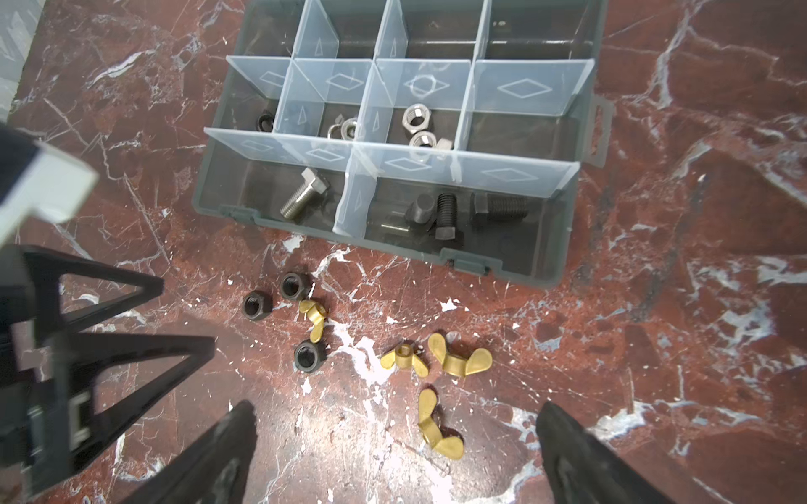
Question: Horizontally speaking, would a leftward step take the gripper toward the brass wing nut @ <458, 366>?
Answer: No.

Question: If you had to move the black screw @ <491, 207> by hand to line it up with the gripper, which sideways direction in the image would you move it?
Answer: Left.

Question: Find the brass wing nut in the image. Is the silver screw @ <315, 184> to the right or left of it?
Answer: Left.

